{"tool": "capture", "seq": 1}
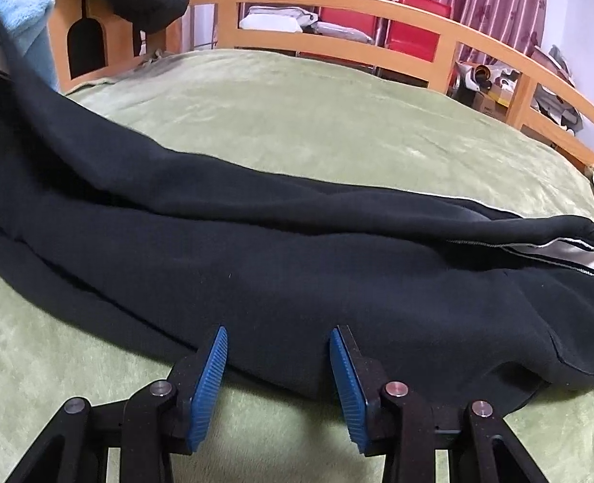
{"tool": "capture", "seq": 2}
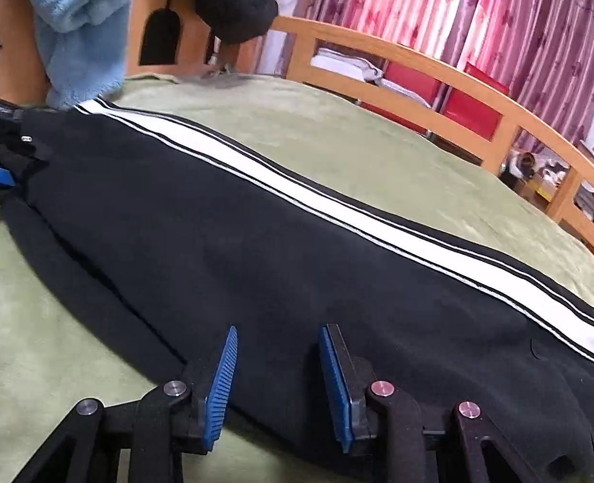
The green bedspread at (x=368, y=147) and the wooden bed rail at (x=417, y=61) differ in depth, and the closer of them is the green bedspread.
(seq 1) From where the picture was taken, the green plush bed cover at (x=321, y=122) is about 17.6 inches away.
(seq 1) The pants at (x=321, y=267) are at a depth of 6.9 inches.
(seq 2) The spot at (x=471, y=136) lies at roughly 27.6 inches from the camera.
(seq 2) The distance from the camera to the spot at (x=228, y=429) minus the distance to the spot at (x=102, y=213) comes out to -2.3 inches.
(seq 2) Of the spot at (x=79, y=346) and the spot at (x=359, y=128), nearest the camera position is the spot at (x=79, y=346).
